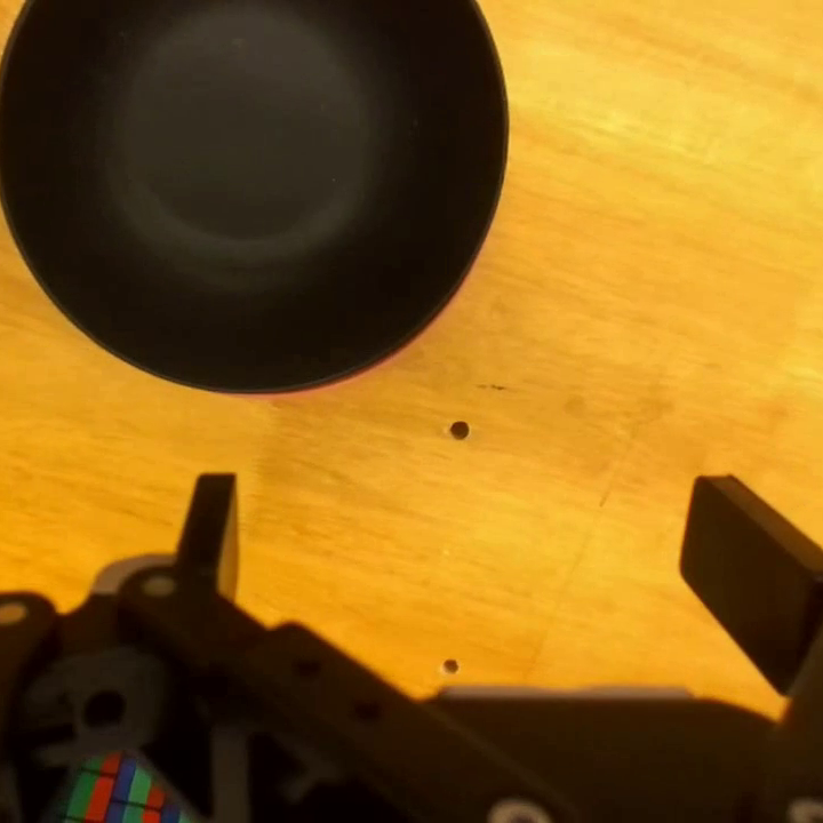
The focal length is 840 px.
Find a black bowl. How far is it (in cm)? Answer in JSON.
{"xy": [252, 144], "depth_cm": 35.0}
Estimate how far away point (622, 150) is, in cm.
35.4
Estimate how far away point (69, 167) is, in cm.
32.4
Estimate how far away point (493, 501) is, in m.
0.408
